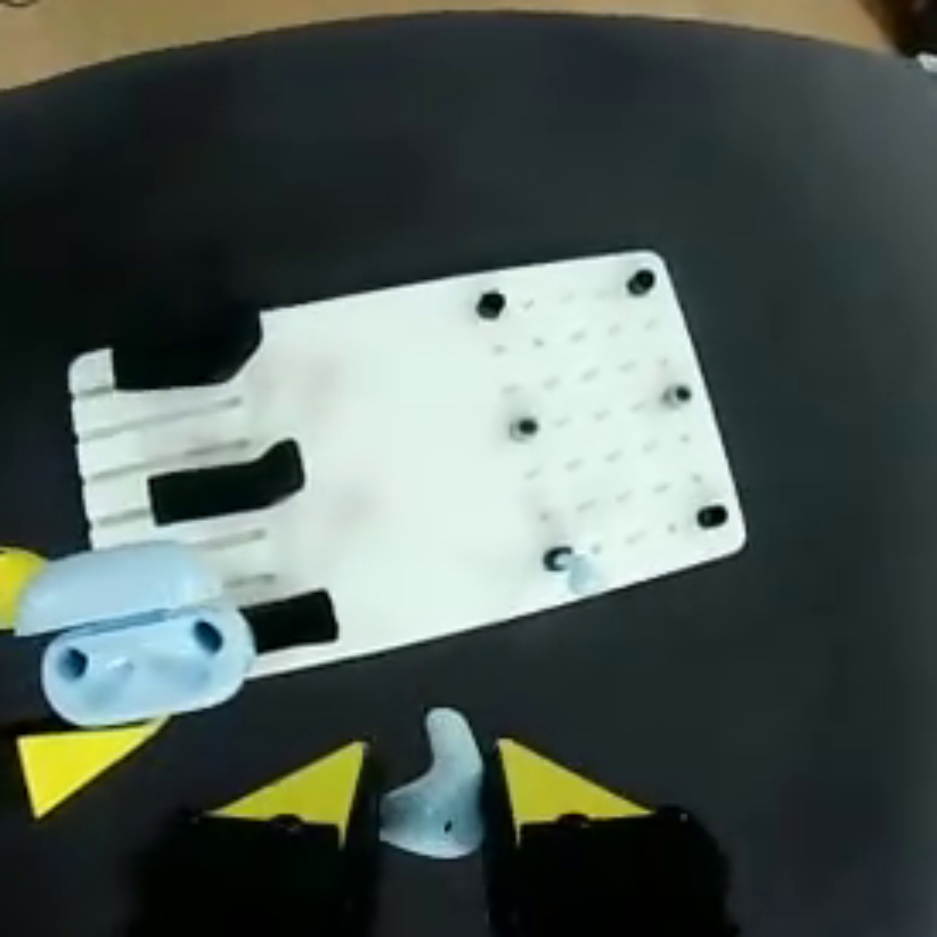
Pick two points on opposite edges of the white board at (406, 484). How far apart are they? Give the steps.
Physical size: about 15.8 cm
Opposite edges: (359, 297), (444, 635)
Apparent size = sqrt((444 - 359)^2 + (635 - 297)^2) = 349 px
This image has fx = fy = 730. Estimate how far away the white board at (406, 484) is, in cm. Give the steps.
Depth = focal length * physical size / apparent size = 730 * 15.8 / 349 = 33.0 cm
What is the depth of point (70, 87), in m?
0.33
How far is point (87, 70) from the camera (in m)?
0.33
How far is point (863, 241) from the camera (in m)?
0.39
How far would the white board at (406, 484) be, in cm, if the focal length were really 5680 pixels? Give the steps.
Depth = focal length * physical size / apparent size = 5680 * 15.8 / 349 = 257.1 cm
